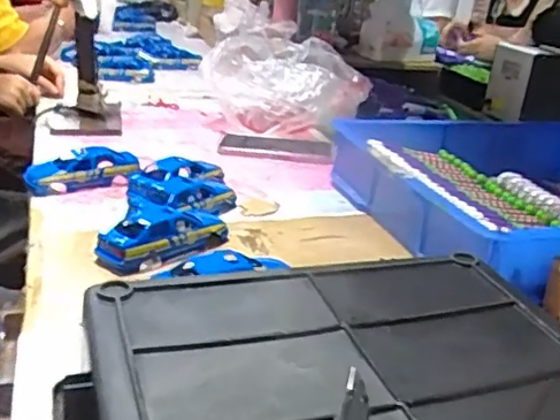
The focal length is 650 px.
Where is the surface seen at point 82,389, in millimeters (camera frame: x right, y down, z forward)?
(-95, 86, 316)

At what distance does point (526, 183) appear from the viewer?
0.749 m

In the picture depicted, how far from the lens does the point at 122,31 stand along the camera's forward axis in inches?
73.21

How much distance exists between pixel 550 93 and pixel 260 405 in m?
1.244

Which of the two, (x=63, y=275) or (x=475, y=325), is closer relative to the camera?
(x=475, y=325)

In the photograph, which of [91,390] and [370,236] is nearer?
[91,390]

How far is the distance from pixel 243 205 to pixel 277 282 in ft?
1.215

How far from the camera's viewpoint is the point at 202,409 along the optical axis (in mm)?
300

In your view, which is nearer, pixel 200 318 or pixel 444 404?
pixel 444 404

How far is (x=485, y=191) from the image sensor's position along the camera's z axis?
30.27 inches

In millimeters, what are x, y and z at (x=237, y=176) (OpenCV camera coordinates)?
(-54, -43, 839)

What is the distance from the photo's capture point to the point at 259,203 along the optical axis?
78.0 centimetres

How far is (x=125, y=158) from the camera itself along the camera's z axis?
80.5 centimetres

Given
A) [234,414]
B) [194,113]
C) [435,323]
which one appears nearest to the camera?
[234,414]

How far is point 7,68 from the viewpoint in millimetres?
1126

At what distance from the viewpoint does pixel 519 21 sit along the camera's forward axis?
2091 millimetres

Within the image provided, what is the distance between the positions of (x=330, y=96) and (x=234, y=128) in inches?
6.41

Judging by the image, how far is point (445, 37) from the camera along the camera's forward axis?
214.3 cm

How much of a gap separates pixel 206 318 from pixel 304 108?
66.5 cm

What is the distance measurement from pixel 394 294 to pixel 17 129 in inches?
46.60

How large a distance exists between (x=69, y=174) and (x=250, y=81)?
380 mm

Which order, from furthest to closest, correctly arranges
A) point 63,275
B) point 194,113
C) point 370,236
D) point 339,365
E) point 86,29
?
point 194,113, point 86,29, point 370,236, point 63,275, point 339,365

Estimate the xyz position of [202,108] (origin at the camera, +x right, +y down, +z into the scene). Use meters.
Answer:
(-0.136, -0.179, 1.164)
